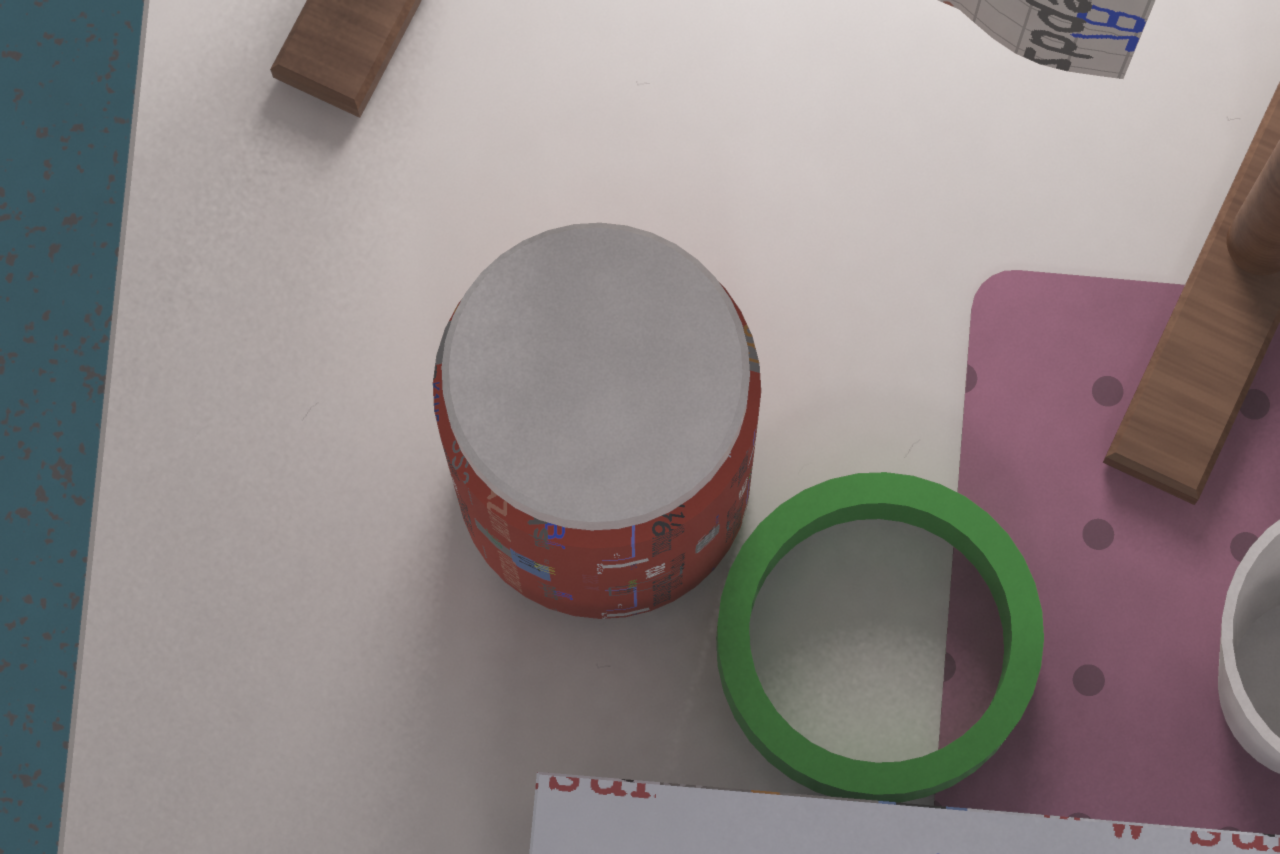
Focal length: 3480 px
Estimate depth: pixel x=377, y=0. Use centimetres. Round it. Format: JSON
Answer:
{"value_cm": 106}
Estimate depth: pixel x=439, y=842. Use centimetres. Round it. Format: JSON
Answer:
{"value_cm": 102}
Estimate depth: the jar at x=599, y=418. Use centimetres. Round it. Format: JSON
Answer:
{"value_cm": 91}
Estimate depth: pixel x=872, y=497. Use centimetres. Round it. Format: JSON
Answer:
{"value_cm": 101}
Estimate depth: pixel x=942, y=559. Use centimetres. Round it. Format: JSON
Answer:
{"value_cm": 104}
